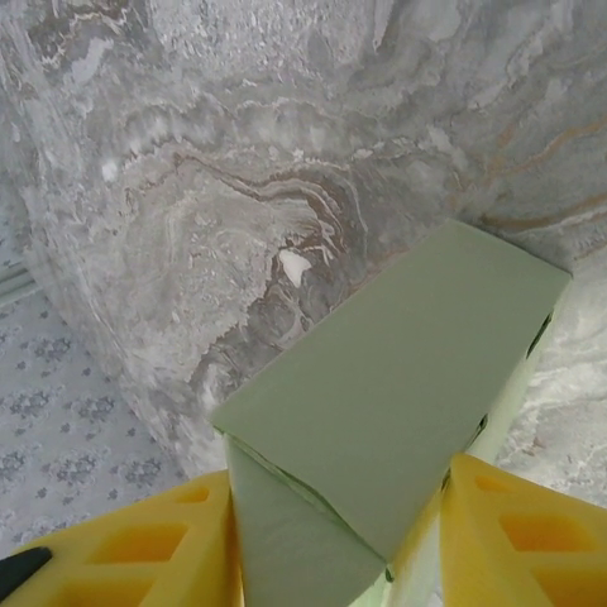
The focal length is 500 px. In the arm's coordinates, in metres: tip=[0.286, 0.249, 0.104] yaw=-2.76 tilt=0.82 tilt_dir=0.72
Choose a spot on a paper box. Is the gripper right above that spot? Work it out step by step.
Paper box: at (397, 381)
Going straight down, the gripper lands at: (554, 289)
Offset right in the image ≈ -0.005 m
Offset up in the image ≈ 0.009 m, after correcting for the viewing angle (in raw pixels, the point is below the landing spot)
Image right, in the arm's axes = (cos(yaw), sin(yaw)) = (cos(-2.76), sin(-2.76)) = (-0.928, -0.372)
Image up, in the arm's axes = (-sin(yaw), cos(yaw)) = (0.372, -0.928)
Move = offset right · image right + offset up · image up = -0.005 · (-0.928, -0.372) + 0.009 · (0.372, -0.928) = (0.008, -0.006) m
New position = tip + move = (0.286, 0.249) + (0.008, -0.006) = (0.294, 0.243) m
Length of the move = √(0.008² + (-0.006)²) = 0.010 m
Lined up (within 0.02 m)? 0.010 < 0.02, so yes
